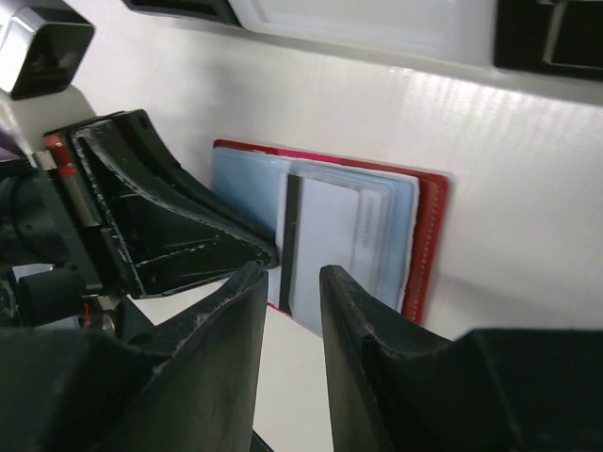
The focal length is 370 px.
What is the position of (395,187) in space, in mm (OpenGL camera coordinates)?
(43, 16, -172)

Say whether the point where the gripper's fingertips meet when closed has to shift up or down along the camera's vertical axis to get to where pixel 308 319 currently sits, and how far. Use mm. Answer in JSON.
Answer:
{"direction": "down", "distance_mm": 40}

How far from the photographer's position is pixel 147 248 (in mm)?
199

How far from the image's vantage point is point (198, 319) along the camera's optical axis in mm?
83

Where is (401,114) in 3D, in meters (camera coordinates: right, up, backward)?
(0.044, 0.049, -0.166)

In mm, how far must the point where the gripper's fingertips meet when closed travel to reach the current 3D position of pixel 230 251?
68

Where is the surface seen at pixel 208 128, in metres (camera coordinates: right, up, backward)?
(-0.065, 0.063, -0.249)

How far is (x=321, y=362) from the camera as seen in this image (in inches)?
9.16

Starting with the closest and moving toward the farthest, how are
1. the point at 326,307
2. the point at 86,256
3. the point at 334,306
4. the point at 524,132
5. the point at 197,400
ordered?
the point at 197,400
the point at 334,306
the point at 326,307
the point at 524,132
the point at 86,256

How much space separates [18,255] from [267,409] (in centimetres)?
19.7

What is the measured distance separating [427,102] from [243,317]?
12.3 centimetres

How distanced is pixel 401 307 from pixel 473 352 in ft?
0.521

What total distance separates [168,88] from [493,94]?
223 mm

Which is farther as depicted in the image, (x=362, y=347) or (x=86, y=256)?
(x=86, y=256)

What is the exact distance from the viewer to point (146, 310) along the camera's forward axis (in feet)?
1.210

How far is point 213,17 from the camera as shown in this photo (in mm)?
182

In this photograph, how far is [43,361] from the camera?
0.030 meters

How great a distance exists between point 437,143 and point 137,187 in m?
0.143

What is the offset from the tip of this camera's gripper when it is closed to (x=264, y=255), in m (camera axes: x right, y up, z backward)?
(-0.020, -0.001, -0.061)

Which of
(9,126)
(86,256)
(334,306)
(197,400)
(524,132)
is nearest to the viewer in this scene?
(197,400)

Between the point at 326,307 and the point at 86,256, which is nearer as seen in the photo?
the point at 326,307

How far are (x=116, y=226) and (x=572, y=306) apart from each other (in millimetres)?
208

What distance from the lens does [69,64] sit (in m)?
0.172

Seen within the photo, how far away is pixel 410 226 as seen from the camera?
0.556 ft

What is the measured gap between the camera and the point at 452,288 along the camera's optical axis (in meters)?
0.166

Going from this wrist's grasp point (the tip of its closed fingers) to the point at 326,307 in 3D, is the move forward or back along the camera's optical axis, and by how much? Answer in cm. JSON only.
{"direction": "back", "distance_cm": 3.1}
